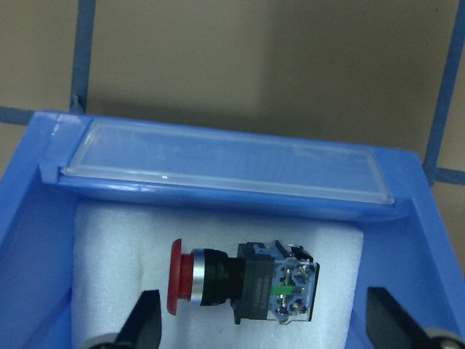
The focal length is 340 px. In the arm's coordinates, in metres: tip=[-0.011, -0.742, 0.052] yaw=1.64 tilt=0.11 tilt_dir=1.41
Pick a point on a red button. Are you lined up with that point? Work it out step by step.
Red button: pixel (243, 280)
Going straight down, the gripper lands at: (254, 279)
Error right in the picture ≈ -0.006 m
Error up in the picture ≈ -0.001 m
Picture right, in the arm's axes = (cos(yaw), sin(yaw)) = (cos(1.64), sin(1.64)) = (-0.069, 0.998)
Picture up, in the arm's axes = (-sin(yaw), cos(yaw)) = (-0.998, -0.069)
Move = error right × picture right + error up × picture up = -0.006 × (-0.069, 0.998) + (-0.001) × (-0.998, -0.069) = (0.001, -0.006) m
Target = tip + move = (-0.011, -0.742) + (0.001, -0.006) = (-0.010, -0.748) m
Length of the move = √(0.001² + (-0.006)²) = 0.006 m
Lined up (within 0.02 m)? 0.006 < 0.02, so yes
